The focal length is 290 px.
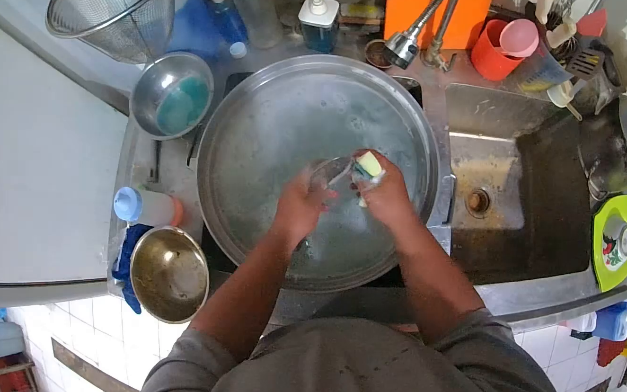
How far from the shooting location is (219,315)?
36.0cm

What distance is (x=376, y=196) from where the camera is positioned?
44.9 centimetres

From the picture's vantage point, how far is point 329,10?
0.503m

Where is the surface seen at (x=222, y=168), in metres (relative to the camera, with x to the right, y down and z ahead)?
(-0.193, -0.056, 0.593)

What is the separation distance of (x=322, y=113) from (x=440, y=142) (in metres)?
0.262

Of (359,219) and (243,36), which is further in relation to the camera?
(243,36)

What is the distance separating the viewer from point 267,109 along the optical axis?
23.62 inches

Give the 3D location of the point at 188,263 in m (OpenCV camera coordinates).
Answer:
(-0.266, 0.148, 0.570)

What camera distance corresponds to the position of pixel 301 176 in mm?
464

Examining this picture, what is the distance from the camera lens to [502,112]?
27.35 inches

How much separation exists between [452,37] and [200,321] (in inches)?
32.20

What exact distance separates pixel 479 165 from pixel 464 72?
0.371 metres

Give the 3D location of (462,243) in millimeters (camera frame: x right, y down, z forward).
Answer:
(456, 152, 800)

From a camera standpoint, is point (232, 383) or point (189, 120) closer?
point (232, 383)

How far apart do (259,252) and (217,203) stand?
0.680 ft

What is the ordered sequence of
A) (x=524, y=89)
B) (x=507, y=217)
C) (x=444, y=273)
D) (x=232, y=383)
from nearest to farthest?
(x=232, y=383) < (x=444, y=273) < (x=524, y=89) < (x=507, y=217)

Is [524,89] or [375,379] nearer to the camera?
[375,379]

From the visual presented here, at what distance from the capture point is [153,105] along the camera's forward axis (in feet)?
1.927

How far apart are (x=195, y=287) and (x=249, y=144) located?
33.1cm

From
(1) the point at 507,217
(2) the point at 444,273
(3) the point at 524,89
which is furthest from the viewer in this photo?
(1) the point at 507,217

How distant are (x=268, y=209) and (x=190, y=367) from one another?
349 millimetres

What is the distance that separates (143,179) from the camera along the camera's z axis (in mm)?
600

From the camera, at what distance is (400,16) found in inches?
19.33
